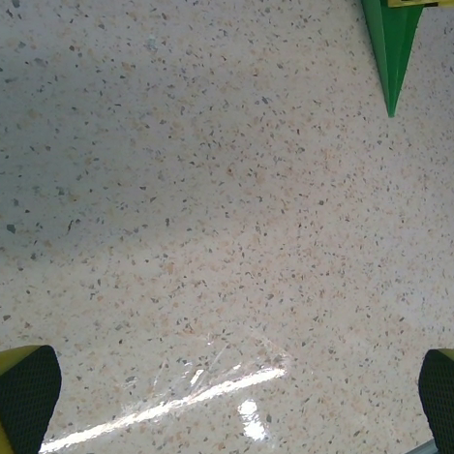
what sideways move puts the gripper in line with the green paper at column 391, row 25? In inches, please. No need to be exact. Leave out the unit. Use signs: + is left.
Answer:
-4
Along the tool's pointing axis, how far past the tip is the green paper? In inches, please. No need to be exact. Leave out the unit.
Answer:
9
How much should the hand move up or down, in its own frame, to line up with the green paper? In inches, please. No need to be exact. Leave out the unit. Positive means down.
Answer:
-3
